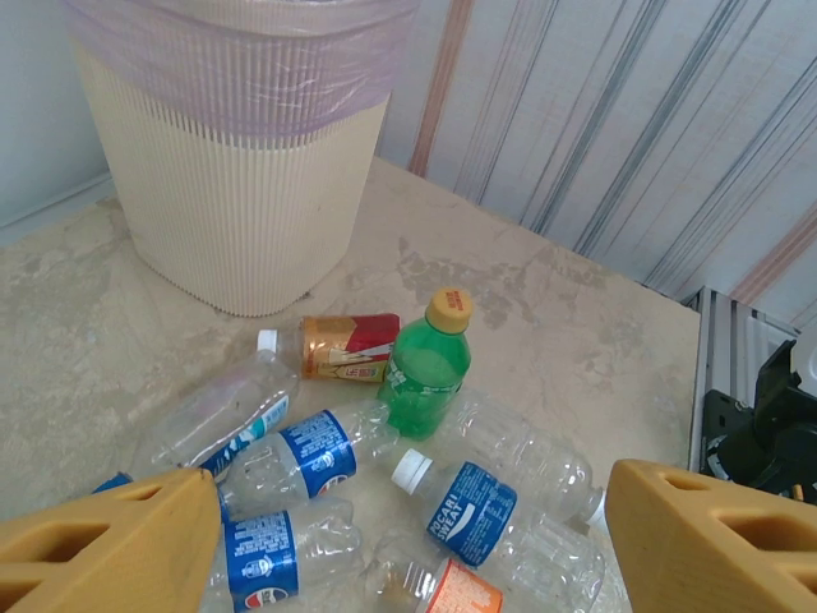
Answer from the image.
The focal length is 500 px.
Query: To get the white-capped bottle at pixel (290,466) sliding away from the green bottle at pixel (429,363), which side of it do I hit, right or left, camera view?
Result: right
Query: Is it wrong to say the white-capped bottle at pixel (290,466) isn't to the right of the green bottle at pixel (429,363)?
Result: no
